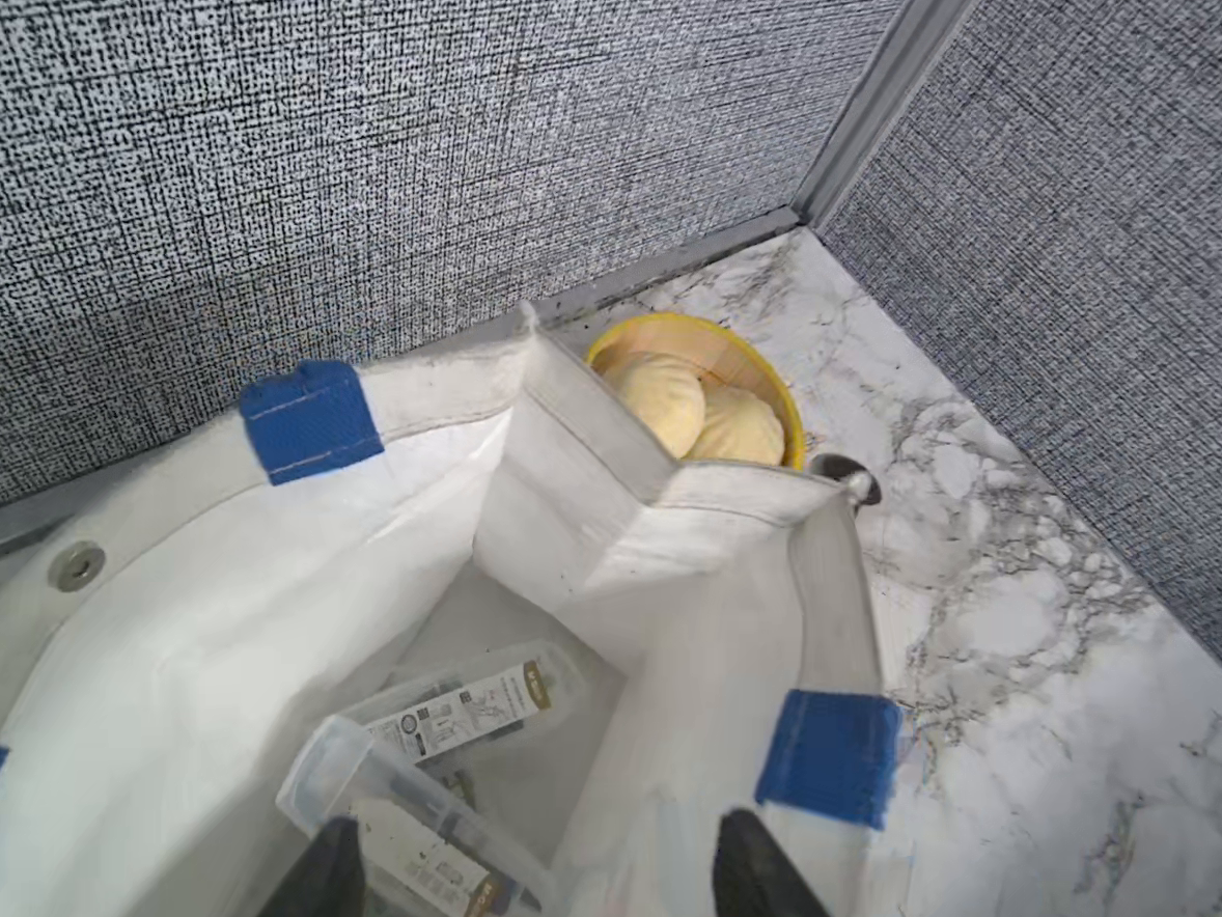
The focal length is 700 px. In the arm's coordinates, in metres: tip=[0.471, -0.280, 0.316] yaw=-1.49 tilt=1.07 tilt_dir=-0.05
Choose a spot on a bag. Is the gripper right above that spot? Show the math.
Bag: pixel (440, 507)
Where the gripper would land: (390, 914)
Gap right in the image ≈ 0.000 m
Gap up in the image ≈ 0.132 m
Image right, in the arm's axes = (cos(yaw), sin(yaw)) = (cos(-1.49), sin(-1.49)) = (0.081, -0.997)
Image up, in the arm's axes = (-sin(yaw), cos(yaw)) = (0.997, 0.081)
Move = gap right · image right + gap up · image up = 0.000 · (0.081, -0.997) + 0.132 · (0.997, 0.081) = (0.132, 0.011) m
Target = tip + move = (0.471, -0.280) + (0.132, 0.011) = (0.603, -0.269) m
Distance to move = √(0.132² + 0.011²) = 0.132 m
Lined up (within 0.02 m)? 0.132 ≥ 0.02, so no
